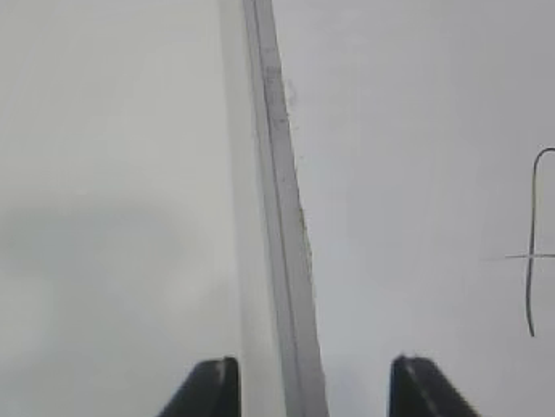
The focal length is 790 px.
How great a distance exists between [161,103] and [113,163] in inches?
1.91

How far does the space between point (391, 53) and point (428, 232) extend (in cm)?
13.0

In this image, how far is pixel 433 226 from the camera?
0.38 metres

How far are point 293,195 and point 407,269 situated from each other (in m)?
0.07

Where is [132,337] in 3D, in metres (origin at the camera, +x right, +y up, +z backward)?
(-0.064, -0.057, -0.354)

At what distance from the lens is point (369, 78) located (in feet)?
1.46

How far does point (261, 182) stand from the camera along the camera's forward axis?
1.339 feet

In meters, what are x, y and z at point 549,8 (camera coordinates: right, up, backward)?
(0.163, 0.119, -0.471)

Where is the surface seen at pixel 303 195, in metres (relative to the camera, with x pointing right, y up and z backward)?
(0.013, 0.006, -0.394)

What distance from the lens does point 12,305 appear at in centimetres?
36.9

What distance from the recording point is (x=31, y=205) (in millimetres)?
407

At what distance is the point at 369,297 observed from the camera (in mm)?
355

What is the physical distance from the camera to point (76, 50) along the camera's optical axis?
0.48 m

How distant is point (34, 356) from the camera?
351 mm

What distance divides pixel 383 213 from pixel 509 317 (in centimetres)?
7.9

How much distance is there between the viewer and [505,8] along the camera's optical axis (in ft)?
1.55

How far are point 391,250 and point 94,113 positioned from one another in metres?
0.19

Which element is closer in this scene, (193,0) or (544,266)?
(544,266)

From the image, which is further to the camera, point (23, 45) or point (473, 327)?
point (23, 45)

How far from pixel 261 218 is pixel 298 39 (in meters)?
0.13

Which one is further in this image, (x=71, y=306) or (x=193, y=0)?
(x=193, y=0)
